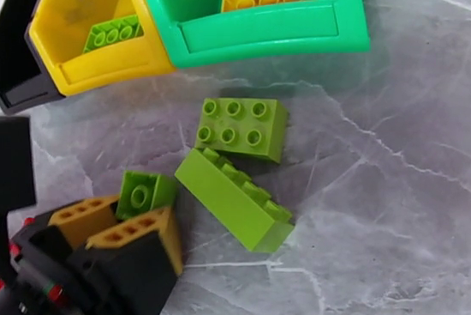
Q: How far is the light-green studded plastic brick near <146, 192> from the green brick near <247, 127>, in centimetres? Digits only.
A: 7.4
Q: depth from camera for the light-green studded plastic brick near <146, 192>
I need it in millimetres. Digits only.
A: 222
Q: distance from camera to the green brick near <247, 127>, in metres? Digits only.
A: 0.192
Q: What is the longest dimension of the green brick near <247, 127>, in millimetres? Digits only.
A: 49
